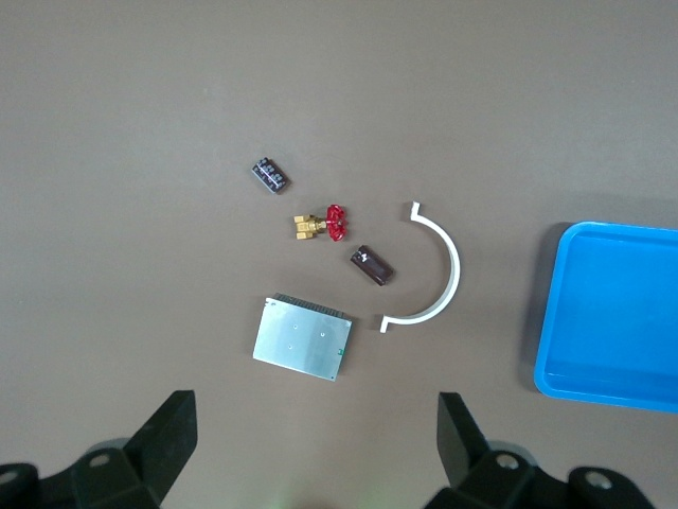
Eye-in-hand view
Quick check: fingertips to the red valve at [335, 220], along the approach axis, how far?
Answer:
418 mm
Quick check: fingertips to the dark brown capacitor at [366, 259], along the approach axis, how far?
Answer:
438 mm
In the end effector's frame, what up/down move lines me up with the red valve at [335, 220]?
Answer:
80 mm up
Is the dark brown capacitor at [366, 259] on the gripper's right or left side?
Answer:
right
